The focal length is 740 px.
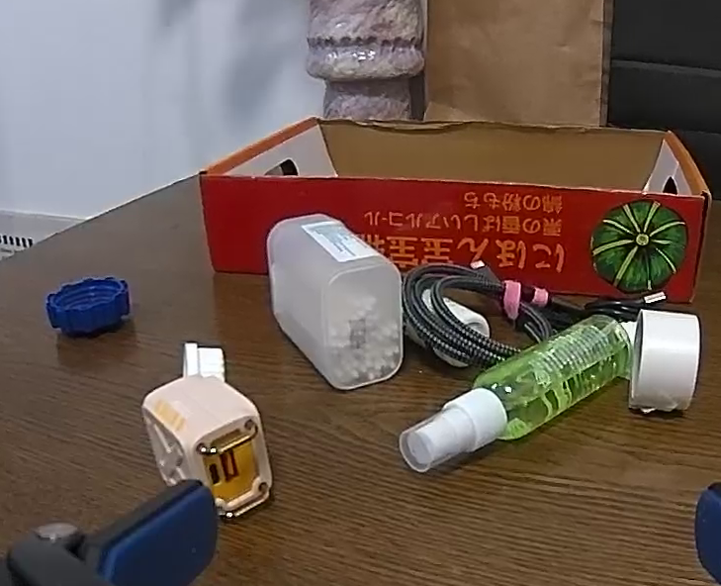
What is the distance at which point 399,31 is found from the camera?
0.787m

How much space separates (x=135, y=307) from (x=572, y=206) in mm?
288

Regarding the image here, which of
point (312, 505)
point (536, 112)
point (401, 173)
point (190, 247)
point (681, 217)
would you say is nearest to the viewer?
point (312, 505)

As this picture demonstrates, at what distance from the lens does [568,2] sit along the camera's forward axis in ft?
2.367

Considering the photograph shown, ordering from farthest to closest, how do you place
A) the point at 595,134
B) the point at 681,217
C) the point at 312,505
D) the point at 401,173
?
1. the point at 401,173
2. the point at 595,134
3. the point at 681,217
4. the point at 312,505

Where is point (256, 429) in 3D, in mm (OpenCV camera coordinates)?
(-40, 51, 275)

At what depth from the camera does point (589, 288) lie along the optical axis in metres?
0.450

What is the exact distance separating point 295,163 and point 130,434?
353mm

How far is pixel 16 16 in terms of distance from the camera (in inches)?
46.90

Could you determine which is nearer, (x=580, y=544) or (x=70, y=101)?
(x=580, y=544)

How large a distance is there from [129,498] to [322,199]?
247 mm

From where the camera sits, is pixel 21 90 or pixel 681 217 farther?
pixel 21 90

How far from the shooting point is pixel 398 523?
26.9cm

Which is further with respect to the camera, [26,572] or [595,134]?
[595,134]

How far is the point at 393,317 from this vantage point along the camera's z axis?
35.6cm

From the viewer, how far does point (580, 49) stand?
0.729 meters

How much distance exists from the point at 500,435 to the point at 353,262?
105 mm

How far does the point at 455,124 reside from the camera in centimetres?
66.3

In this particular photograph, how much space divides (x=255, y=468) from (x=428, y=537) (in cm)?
7.1

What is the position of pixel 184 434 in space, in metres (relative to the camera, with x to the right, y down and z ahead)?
(-0.065, 0.051, 0.261)

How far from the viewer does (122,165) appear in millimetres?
1186

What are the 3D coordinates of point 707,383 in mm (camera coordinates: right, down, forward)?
(176, 46, 344)

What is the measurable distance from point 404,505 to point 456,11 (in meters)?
0.660
